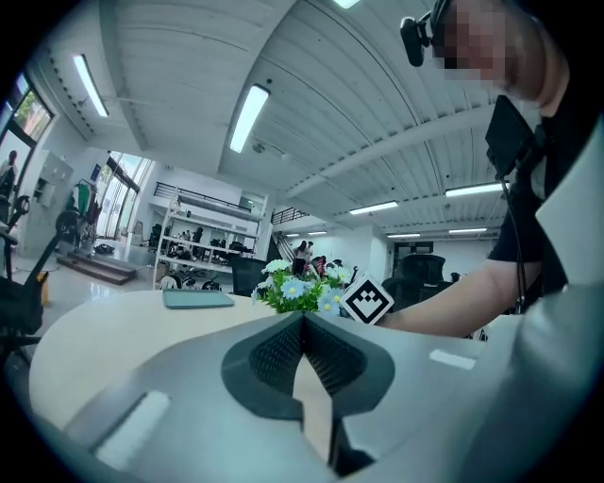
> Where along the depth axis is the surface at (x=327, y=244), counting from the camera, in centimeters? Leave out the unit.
535.9
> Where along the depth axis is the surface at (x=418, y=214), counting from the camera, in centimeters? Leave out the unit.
348.3
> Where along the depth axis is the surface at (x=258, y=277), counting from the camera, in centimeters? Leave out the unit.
144.9
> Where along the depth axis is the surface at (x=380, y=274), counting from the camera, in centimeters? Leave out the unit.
465.8
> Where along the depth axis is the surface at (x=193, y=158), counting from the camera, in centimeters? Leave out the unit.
252.7
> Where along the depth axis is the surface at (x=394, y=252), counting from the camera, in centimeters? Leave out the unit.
506.3
